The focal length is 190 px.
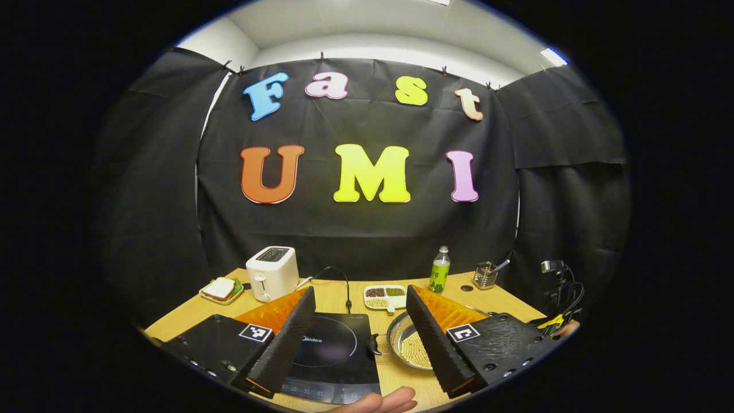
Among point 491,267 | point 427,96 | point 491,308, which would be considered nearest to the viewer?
point 491,308

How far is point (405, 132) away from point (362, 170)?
320 millimetres

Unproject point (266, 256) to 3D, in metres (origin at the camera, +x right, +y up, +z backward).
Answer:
(-0.312, -0.164, -0.506)

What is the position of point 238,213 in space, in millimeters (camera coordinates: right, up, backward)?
(-586, -14, -704)

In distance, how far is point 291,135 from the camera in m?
0.735

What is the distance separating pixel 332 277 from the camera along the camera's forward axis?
2.593 feet

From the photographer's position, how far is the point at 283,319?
0.083 m

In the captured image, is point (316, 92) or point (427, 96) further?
point (427, 96)

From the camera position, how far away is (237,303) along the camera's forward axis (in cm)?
39.7

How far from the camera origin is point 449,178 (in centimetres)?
83.6

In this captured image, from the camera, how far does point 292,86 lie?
696mm

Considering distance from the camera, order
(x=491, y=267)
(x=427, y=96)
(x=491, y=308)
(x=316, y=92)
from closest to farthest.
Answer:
(x=491, y=308) < (x=491, y=267) < (x=316, y=92) < (x=427, y=96)

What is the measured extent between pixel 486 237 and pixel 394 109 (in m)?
0.941

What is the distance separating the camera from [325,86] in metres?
0.738

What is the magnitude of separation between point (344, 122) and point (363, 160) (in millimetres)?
242

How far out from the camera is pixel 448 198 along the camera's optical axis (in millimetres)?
837

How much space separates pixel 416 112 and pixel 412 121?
0.071 meters

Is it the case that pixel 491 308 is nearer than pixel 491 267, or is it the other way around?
pixel 491 308

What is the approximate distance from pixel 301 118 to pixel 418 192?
688mm

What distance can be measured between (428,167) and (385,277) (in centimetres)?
63.5

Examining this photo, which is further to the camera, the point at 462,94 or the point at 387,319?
the point at 462,94

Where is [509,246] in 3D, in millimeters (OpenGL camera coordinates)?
(925, -266, -890)

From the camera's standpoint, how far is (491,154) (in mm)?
846
